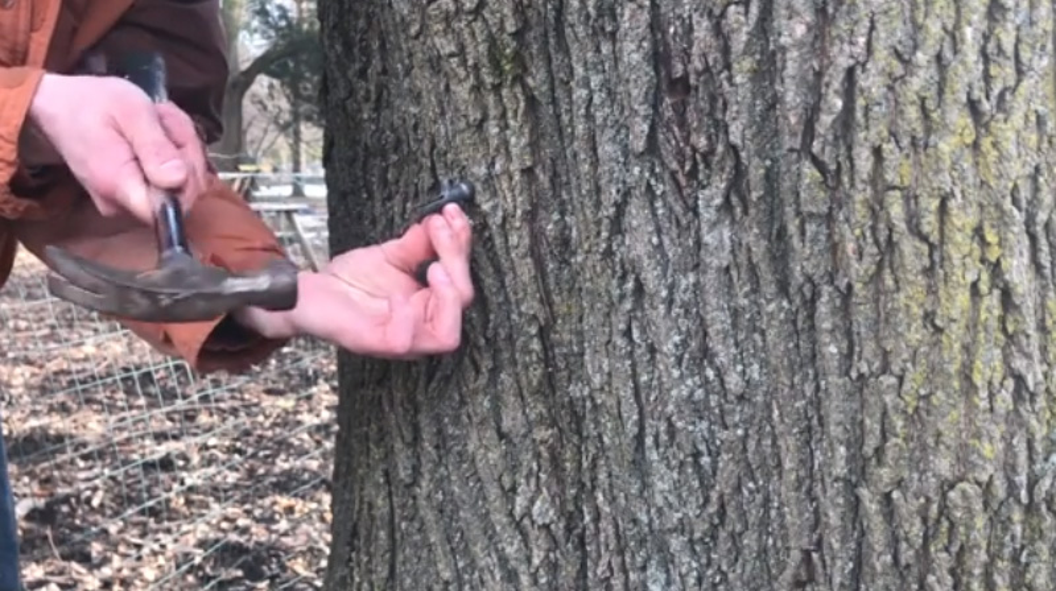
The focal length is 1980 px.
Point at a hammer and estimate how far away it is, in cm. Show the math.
Pixel: (174, 257)
Edges: (119, 67), (198, 321)
Size in pixels = √((198 − 119)² + (321 − 67)²) = 266 px
True size ≈ 14.0 cm
Depth = focal length × true size / size in pixels = 1980 × 14.0 / 266 = 104.2 cm
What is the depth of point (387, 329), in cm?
113.7
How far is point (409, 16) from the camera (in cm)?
116.4
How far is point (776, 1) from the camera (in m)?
1.06
